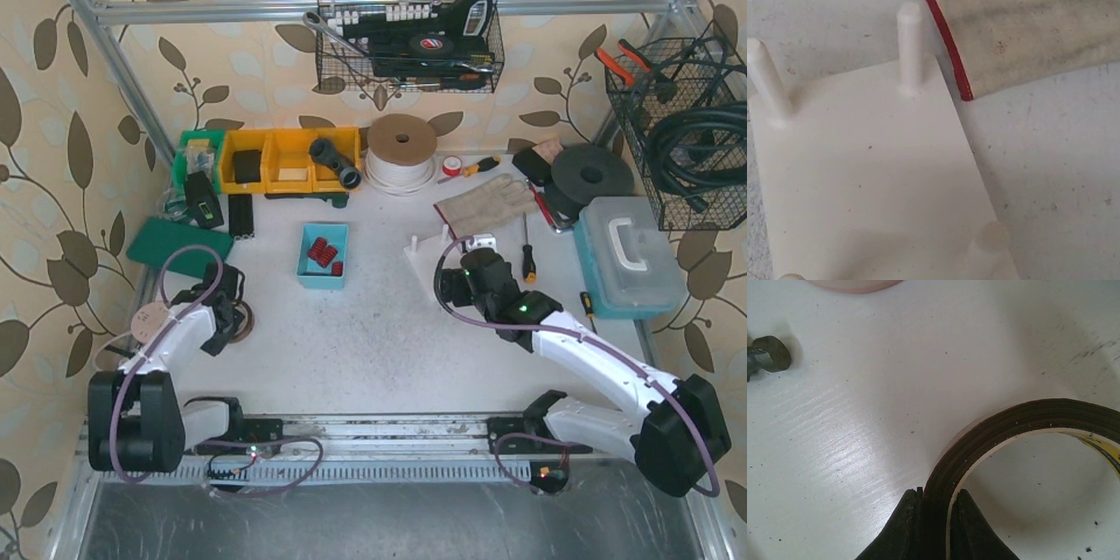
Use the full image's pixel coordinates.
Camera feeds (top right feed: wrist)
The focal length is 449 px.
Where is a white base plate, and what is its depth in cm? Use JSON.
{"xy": [874, 202], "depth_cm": 24.2}
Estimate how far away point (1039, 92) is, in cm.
28.5
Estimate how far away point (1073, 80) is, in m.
0.288
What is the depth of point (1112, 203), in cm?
25.2
